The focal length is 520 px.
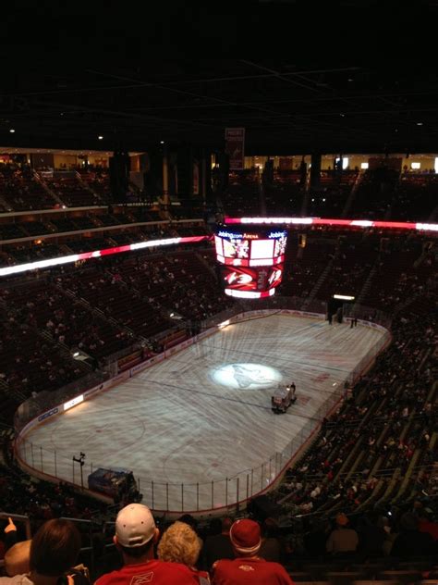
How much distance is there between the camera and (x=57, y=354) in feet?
99.7

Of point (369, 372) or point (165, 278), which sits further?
point (165, 278)

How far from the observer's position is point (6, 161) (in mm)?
45281

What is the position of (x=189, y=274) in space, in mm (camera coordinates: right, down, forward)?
(-2704, -1674, 48625)

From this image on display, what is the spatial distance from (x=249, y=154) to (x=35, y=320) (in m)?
17.2

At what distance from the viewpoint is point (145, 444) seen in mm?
22703

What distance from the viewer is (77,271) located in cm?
4156

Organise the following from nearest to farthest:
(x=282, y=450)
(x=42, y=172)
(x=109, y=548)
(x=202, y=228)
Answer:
(x=109, y=548) → (x=282, y=450) → (x=42, y=172) → (x=202, y=228)

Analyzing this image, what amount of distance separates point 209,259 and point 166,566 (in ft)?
166

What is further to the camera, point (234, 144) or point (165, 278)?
point (165, 278)

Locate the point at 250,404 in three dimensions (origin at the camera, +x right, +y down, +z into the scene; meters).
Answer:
(1.66, 5.79, 27.22)

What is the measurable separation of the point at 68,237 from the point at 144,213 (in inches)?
331

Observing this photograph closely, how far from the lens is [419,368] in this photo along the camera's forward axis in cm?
2716

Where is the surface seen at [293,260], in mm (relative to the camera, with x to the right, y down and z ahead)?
(7648, -3278, 53812)

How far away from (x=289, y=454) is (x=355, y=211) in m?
39.5

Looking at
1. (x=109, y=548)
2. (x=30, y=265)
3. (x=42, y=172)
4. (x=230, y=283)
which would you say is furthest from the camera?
(x=42, y=172)

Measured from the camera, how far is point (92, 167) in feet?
172

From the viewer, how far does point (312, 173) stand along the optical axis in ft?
88.9

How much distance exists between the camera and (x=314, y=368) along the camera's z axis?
106 ft

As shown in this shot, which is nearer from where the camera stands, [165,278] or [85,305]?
[85,305]

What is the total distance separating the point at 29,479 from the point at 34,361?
33.4ft

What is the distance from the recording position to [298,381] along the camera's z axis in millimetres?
30344

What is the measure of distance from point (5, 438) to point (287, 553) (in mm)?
18719
